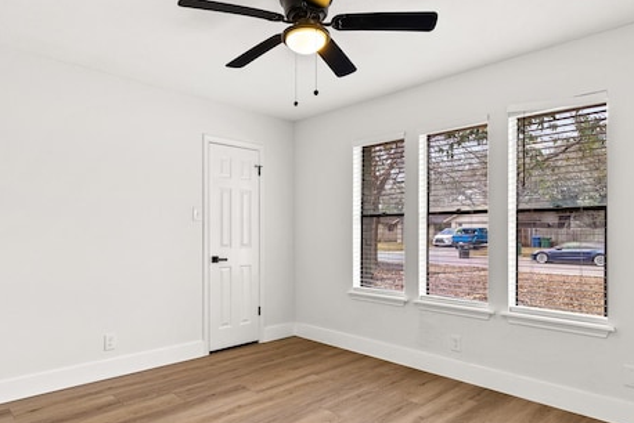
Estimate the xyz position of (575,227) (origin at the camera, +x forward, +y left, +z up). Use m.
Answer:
(3.26, -1.85, -0.13)

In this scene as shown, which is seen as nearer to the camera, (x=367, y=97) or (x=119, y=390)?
(x=119, y=390)

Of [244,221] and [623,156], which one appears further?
[244,221]

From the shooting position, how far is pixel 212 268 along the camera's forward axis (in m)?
4.40

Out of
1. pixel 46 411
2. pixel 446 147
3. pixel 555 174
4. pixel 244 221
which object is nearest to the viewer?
pixel 46 411

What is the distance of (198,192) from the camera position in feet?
14.1

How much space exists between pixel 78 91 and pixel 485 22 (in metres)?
3.13

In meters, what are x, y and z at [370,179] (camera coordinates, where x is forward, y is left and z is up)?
(4.63, -0.55, 0.33)

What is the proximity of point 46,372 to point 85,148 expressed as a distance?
1.84 m

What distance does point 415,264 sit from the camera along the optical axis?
13.5 feet

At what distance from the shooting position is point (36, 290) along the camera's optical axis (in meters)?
3.17

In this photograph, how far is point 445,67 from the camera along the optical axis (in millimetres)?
3716

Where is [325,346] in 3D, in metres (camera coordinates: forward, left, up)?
(4.73, -0.09, -1.51)

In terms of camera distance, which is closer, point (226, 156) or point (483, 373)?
point (483, 373)

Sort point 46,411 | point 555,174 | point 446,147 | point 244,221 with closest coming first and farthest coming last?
point 46,411 → point 555,174 → point 446,147 → point 244,221

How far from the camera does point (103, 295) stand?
3.54 m

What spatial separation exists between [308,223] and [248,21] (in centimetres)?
269

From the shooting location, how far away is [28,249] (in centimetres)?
314

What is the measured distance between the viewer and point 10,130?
3.10 metres

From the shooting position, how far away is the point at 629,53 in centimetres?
306

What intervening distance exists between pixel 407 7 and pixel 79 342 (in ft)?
11.5

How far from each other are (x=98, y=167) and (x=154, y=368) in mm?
1886

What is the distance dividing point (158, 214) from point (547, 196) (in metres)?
3.29
